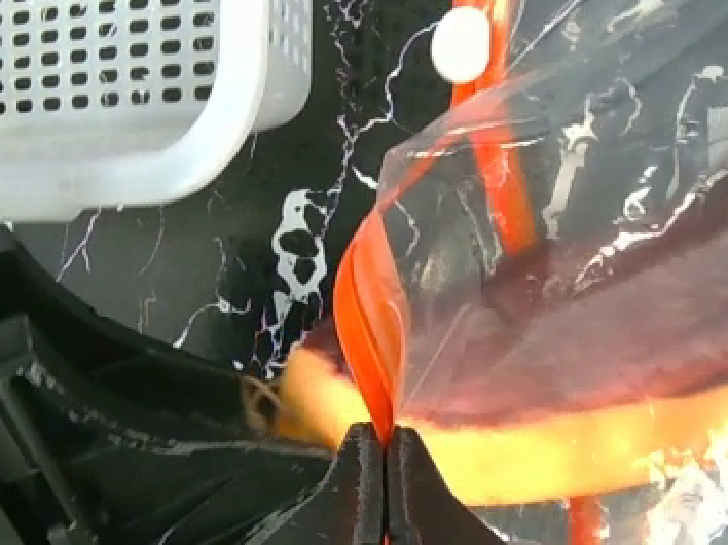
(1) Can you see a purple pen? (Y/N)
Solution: N.
(2) What distance is the bag at (716, 85) from the camera at? Tell me briefly. Not visible? Then just say 'can't see it'.
Solution: It's roughly 26.1 centimeters from the lens.
